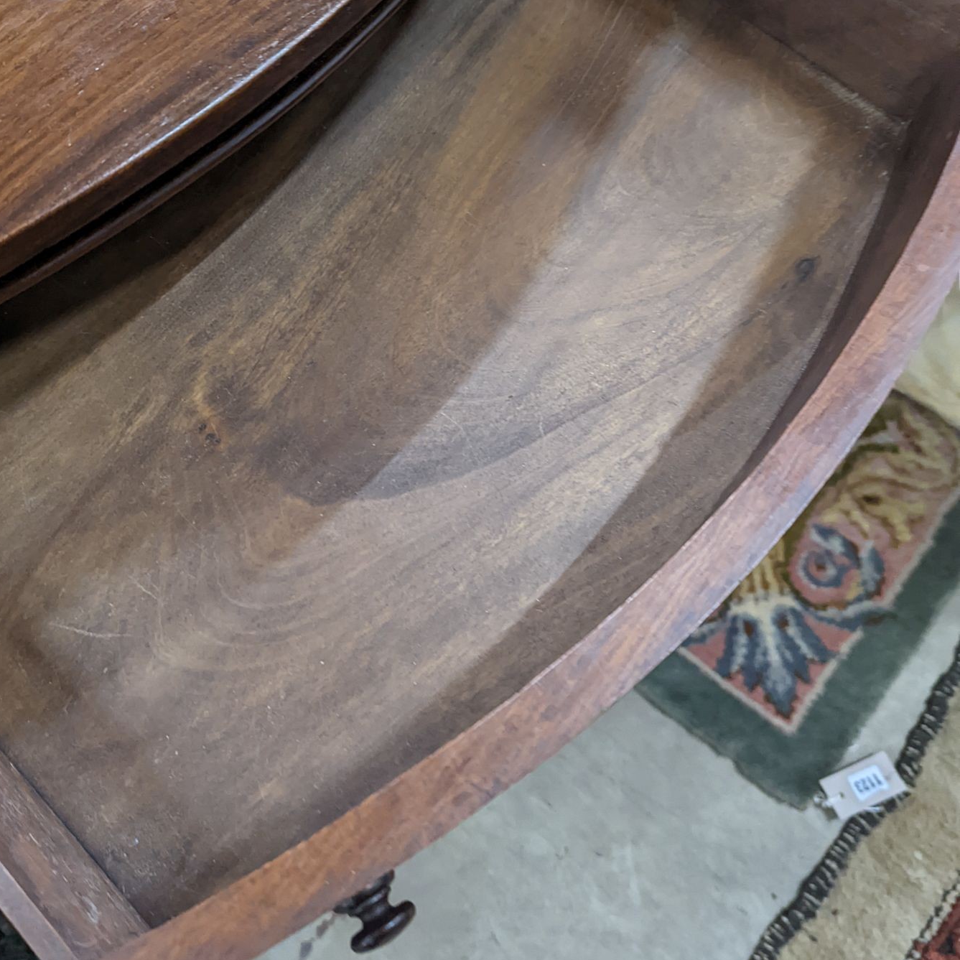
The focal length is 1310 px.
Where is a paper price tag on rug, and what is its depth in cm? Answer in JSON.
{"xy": [861, 785], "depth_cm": 94.8}
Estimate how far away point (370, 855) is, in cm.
48.6
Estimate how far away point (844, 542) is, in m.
1.023
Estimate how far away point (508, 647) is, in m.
0.614
